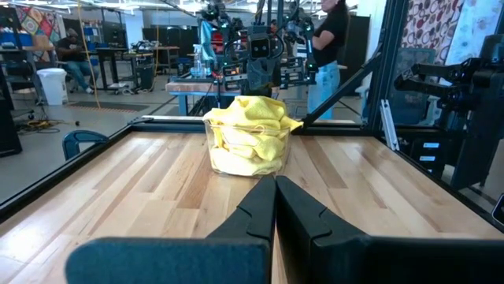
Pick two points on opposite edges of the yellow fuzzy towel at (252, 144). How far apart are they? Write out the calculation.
True span ≈ 15.3 cm
Edges: (252, 96), (252, 174)
Span in pixels = 174 - 96 = 78 px
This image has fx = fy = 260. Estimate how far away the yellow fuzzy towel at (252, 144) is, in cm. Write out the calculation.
Distance = focal length * true span / span in pixels = 260 * 15.3 / 78 = 51.0 cm
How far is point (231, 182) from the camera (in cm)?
49.2
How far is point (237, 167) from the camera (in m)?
0.500
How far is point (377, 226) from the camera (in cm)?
37.8
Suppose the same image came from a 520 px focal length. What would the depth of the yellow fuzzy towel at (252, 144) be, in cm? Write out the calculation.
Distance = focal length * true span / span in pixels = 520 * 15.3 / 78 = 102.0 cm
